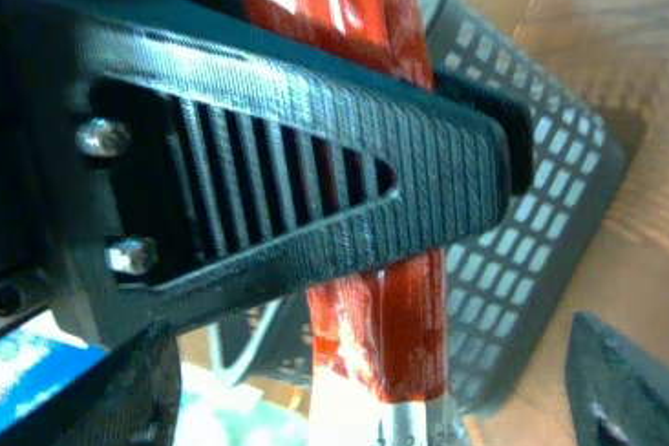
**Question:** How much space is there between your fingertips and the sachet @ (379,322)?
**Answer:** 0.3 inches, roughly.

